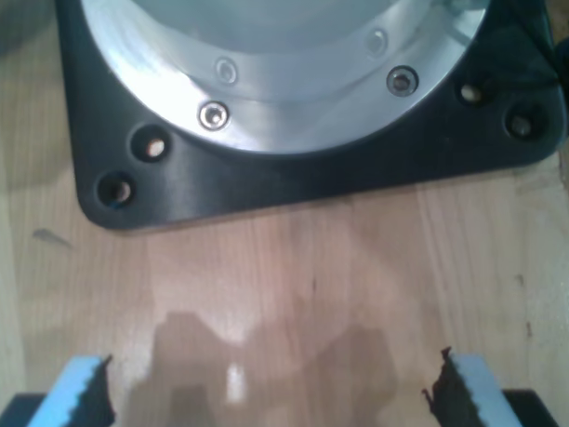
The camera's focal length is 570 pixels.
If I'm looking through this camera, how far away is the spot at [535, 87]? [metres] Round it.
It's roughly 0.16m from the lens.
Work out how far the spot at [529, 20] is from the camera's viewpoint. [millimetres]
It's about 165mm away.
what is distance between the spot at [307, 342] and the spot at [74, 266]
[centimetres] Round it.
Just about 8cm.
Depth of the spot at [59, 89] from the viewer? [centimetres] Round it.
Its depth is about 18cm.
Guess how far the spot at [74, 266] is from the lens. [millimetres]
Depth: 177mm.
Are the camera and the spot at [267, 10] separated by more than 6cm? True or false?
true
